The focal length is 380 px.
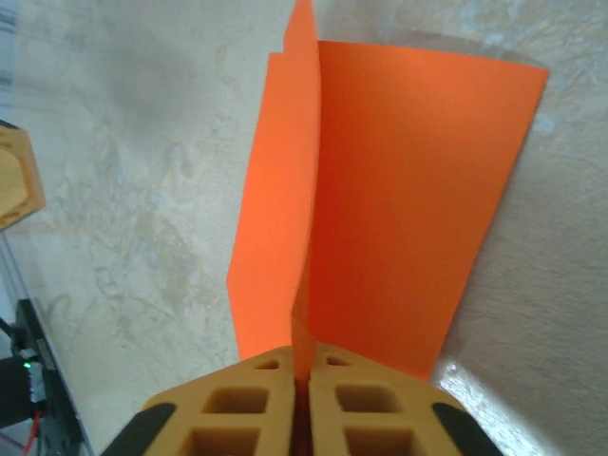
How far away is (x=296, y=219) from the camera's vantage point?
137mm

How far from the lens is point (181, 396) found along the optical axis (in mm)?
66

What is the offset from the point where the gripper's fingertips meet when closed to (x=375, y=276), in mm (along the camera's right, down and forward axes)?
(22, -18, 20)

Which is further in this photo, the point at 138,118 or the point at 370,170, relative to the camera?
the point at 138,118

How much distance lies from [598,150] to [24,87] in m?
0.517

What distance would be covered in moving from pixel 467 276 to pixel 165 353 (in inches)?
6.83

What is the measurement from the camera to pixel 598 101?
0.258 feet

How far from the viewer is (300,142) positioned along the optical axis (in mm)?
133

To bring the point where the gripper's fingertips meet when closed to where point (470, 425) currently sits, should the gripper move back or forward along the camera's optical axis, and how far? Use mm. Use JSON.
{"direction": "back", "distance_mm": 36}

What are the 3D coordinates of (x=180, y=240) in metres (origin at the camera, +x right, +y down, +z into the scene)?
(-0.063, 0.008, 0.195)

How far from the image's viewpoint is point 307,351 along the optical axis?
0.082m

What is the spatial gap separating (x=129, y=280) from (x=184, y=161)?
0.320ft

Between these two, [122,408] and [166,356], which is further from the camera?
[122,408]

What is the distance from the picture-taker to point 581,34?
0.080 meters

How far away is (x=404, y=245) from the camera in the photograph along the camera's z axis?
108 mm

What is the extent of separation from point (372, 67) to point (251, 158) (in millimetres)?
62

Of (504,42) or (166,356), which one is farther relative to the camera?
(166,356)

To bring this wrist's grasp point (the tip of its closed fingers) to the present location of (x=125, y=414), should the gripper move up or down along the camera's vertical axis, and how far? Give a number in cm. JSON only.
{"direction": "down", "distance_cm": 9.3}

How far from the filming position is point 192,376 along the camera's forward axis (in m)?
0.191

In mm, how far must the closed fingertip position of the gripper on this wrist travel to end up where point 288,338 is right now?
47

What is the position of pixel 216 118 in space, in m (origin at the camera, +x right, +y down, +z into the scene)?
(-0.039, -0.049, 0.170)

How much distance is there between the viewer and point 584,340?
81 mm

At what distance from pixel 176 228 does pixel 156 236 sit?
0.89 inches

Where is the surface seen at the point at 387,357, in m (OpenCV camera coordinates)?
(0.025, 0.039, 0.111)

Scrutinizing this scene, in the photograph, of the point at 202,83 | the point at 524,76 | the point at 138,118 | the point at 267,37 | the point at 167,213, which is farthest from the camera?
the point at 138,118

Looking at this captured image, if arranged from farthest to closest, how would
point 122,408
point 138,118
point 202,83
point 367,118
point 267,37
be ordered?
point 122,408 > point 138,118 > point 202,83 > point 267,37 > point 367,118

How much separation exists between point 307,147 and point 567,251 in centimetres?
8.2
